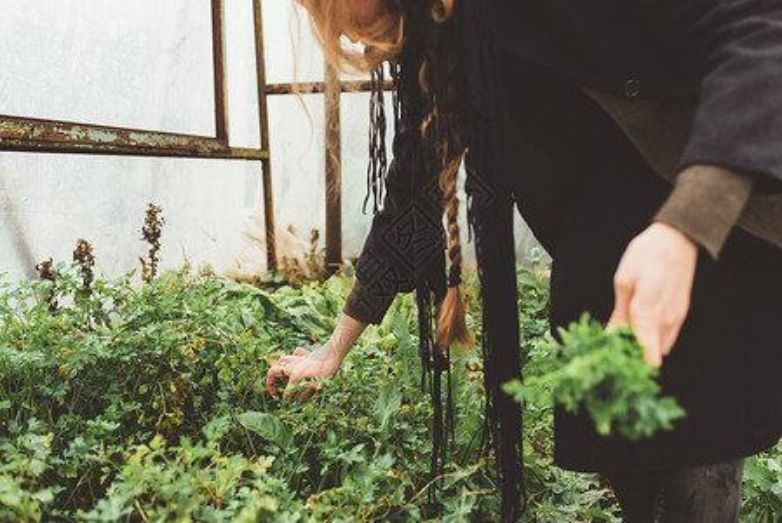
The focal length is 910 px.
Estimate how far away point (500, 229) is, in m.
1.57
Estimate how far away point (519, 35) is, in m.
1.52
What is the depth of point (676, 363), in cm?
146.8
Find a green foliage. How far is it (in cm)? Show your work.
Location: (599, 380)
Opposite edges: (537, 358), (683, 414)
Span in the image = sqrt((683 - 537)^2 + (414 - 358)^2) = 156 px
True span ≈ 20.0 cm
Distance from the camera = focal length * true span / span in the image = 910 * 20.0 / 156 = 116.7 cm
